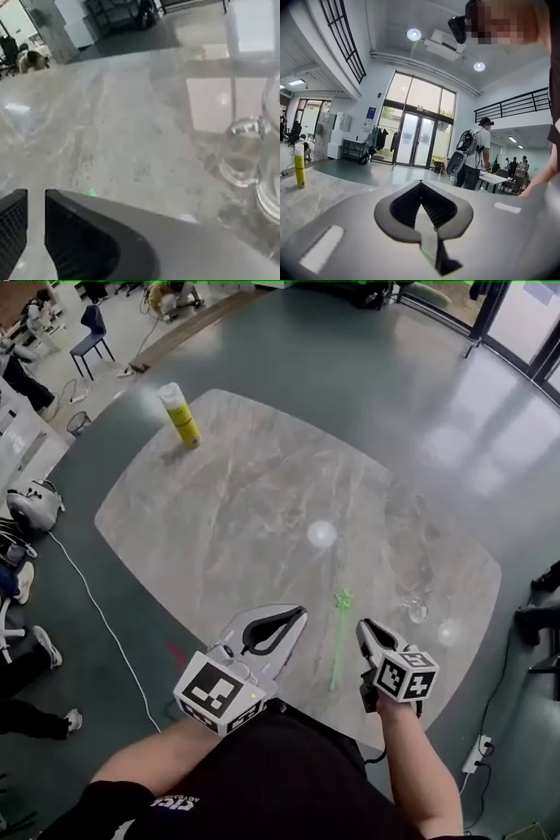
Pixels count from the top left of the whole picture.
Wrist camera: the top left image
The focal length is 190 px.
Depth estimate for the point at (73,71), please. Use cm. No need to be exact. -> It's roughly 54 cm from the lens.
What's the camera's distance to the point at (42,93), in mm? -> 497 mm from the camera.
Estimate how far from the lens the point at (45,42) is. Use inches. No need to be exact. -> It's 131 in away.
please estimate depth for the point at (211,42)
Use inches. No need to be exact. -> Roughly 71 in from the viewpoint.
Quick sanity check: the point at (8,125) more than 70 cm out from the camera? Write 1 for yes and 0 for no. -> 0
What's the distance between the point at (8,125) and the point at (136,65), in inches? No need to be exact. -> roughly 14 in
